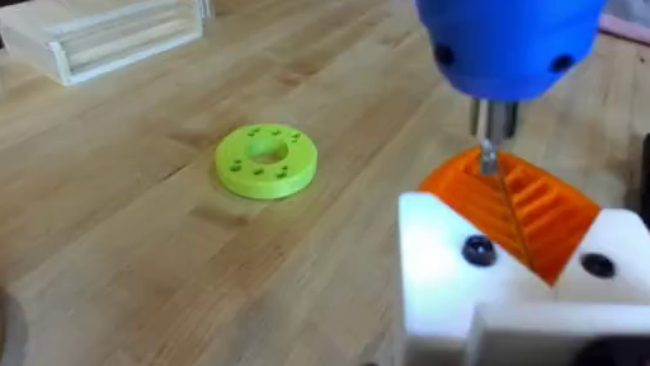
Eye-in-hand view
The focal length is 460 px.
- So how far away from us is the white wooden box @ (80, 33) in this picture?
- It's about 50.0 centimeters away.
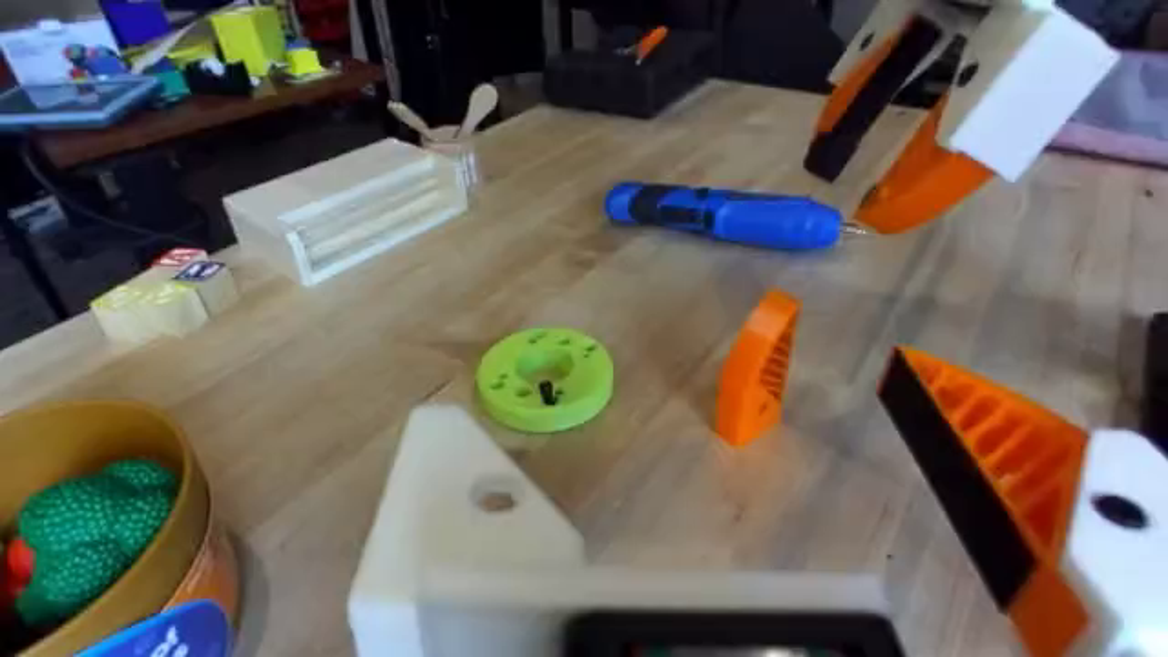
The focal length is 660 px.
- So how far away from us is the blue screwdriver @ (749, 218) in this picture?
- It's about 55.8 centimeters away.
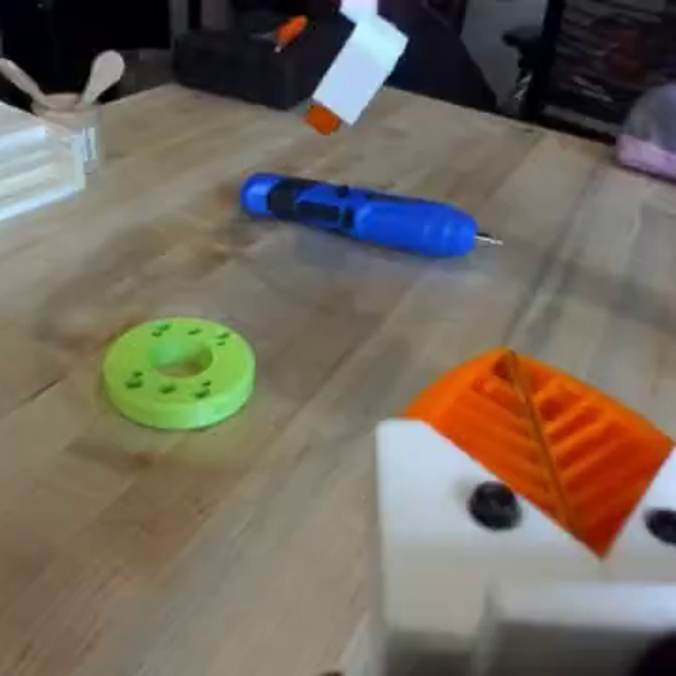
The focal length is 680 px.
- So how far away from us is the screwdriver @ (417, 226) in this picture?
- It's about 56.2 centimeters away.
